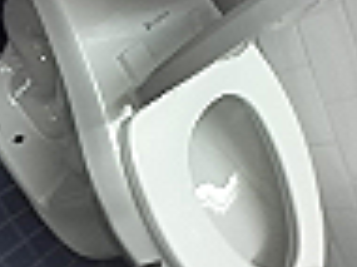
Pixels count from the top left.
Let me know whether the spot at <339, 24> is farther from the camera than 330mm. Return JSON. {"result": true}
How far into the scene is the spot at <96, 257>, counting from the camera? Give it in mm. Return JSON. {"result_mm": 774}
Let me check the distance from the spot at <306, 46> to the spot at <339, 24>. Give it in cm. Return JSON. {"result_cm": 6.6}
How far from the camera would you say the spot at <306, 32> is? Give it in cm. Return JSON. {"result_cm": 57.8}
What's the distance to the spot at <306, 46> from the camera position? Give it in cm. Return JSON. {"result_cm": 58.7}
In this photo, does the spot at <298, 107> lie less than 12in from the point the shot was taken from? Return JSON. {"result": false}
